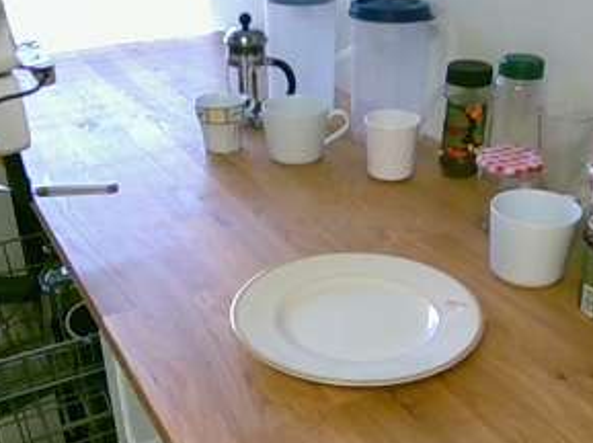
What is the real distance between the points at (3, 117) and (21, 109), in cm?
2.0
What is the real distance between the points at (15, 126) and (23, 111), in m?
0.017
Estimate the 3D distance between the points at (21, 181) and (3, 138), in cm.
12.4
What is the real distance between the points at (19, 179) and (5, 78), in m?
0.156
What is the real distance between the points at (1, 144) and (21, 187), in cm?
12.7
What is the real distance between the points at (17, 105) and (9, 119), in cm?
1.7
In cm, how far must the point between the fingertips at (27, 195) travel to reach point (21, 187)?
2.2
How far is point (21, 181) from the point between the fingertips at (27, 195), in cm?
2.9
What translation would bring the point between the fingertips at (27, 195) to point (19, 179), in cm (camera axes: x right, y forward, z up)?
0.1, -2.9, 1.5
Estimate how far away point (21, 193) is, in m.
0.953
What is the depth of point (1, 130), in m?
0.819
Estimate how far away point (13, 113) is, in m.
0.818
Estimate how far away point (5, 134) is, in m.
0.823
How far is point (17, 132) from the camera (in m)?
0.827
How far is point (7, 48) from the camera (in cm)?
80.3
